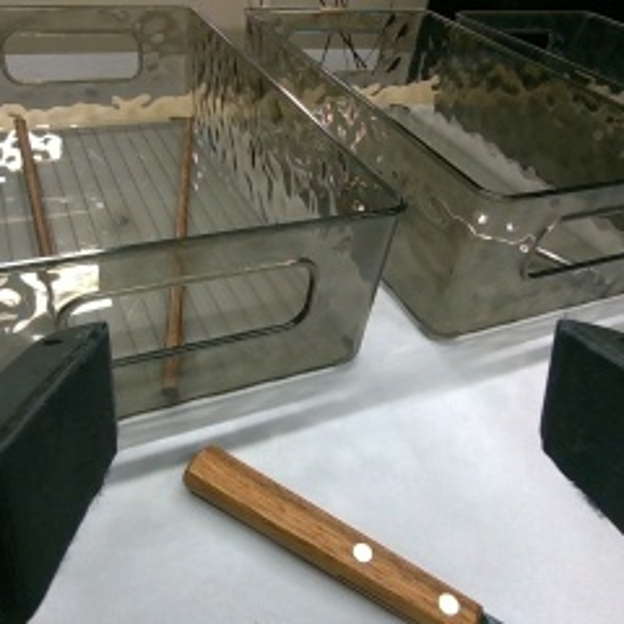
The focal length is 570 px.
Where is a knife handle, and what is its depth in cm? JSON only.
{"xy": [222, 479], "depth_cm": 18.1}
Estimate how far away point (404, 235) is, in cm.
26.1
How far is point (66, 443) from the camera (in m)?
0.079
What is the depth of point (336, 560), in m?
0.167
